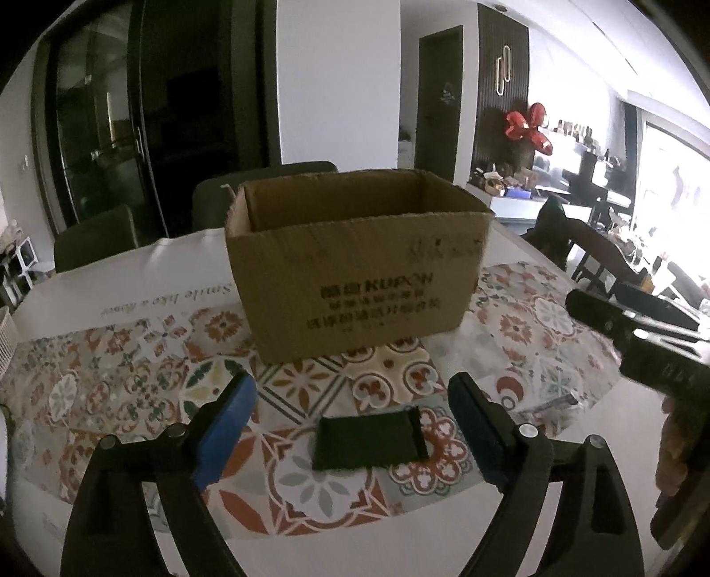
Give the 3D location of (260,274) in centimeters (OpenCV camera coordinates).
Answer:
(-6.8, -2.0, 19.5)

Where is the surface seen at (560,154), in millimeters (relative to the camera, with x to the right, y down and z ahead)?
(2400, -1693, 2104)

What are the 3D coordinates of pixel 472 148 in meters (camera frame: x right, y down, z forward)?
(1.115, -1.421, 2.055)

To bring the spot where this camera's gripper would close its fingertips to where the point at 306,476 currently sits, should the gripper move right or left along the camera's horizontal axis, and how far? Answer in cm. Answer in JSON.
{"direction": "left", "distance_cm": 3.5}

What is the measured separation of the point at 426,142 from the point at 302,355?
10.945 feet

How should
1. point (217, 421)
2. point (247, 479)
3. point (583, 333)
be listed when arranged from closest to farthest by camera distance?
point (217, 421), point (247, 479), point (583, 333)

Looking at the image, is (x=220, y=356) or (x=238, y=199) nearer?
(x=238, y=199)

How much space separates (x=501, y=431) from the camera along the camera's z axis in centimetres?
6.9

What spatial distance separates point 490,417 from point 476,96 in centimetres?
272.0

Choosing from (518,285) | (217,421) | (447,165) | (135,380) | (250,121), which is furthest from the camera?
(447,165)

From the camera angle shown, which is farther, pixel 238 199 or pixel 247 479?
pixel 238 199

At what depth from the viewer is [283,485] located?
176 millimetres

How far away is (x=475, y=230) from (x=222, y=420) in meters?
0.23

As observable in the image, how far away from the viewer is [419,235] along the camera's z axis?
20.6cm

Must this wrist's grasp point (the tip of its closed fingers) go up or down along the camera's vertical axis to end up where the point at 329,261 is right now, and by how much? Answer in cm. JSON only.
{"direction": "up", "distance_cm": 6.5}

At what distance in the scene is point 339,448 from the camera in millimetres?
199

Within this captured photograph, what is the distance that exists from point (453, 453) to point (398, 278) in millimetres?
160

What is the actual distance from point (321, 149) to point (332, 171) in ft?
2.32

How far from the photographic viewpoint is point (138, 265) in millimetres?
445

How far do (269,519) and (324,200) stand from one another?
328mm

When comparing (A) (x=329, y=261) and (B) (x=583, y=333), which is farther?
(B) (x=583, y=333)

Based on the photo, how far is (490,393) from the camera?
0.24 m

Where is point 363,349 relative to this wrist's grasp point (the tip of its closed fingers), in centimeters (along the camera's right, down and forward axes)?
(1.2, 1.6, 15.8)

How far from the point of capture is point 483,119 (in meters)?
1.86

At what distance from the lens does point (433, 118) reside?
252.8cm

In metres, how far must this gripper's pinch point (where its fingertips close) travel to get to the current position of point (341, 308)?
0.11

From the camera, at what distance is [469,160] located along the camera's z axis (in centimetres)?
216.3
